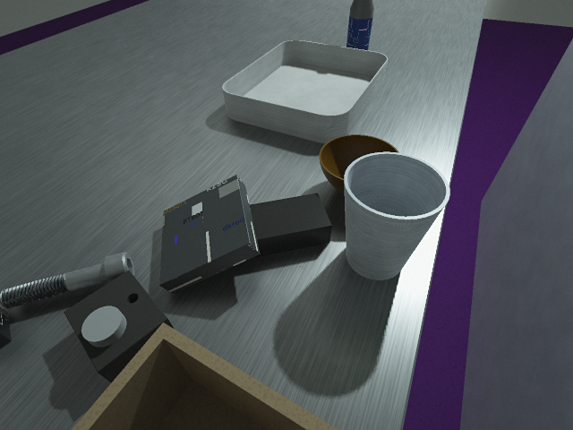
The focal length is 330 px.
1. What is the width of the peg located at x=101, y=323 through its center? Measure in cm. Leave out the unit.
3.1
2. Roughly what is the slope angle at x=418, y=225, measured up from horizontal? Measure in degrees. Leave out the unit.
83
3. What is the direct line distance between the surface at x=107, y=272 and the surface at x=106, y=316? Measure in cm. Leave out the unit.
6.3
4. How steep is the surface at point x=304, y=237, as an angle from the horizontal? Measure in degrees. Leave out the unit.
90
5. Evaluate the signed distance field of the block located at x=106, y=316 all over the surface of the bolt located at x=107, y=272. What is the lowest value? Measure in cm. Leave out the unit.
0.5
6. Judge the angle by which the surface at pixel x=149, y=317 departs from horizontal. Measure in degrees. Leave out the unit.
0
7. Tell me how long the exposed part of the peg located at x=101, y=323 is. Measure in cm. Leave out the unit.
1.1
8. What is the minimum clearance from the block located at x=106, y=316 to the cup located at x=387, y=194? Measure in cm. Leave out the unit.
18.2
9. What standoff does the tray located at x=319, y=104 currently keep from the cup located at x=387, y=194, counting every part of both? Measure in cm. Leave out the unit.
18.4
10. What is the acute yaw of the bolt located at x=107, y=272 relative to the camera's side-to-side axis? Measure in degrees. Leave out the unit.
19
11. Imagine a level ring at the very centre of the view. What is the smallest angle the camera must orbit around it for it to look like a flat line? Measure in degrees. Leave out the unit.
46
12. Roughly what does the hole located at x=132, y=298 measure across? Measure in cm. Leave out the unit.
1.0
